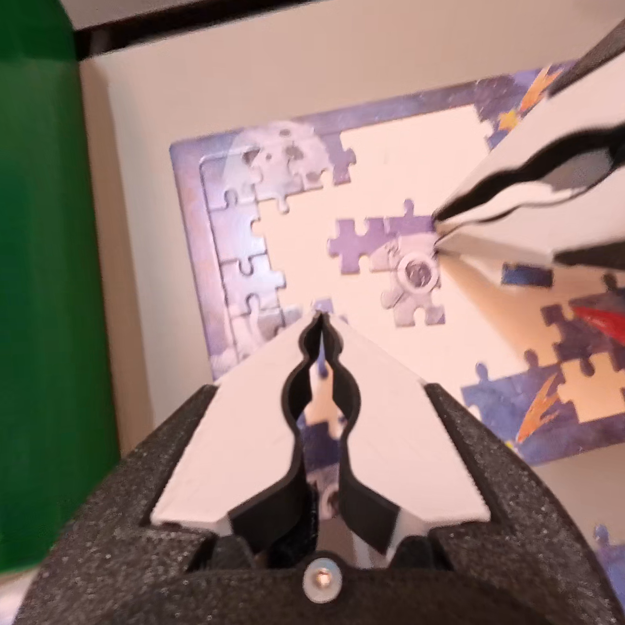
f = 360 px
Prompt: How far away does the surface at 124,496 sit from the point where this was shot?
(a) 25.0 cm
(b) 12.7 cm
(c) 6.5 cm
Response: c

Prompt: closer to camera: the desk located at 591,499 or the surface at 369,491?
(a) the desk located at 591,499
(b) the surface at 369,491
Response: b

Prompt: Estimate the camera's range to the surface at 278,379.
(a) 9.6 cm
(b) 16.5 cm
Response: a

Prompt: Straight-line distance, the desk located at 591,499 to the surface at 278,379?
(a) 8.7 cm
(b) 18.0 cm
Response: b

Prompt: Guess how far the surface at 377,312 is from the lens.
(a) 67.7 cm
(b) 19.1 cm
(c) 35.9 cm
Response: b

